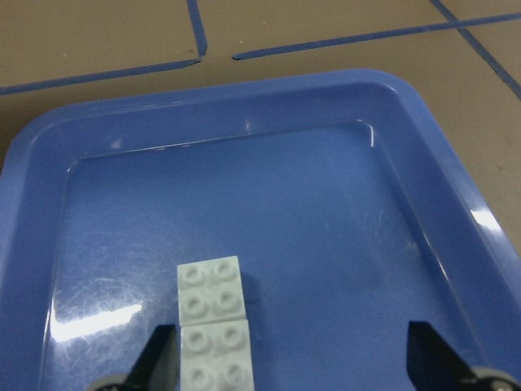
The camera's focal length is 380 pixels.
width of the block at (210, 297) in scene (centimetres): 3.1
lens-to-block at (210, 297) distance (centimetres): 18.7
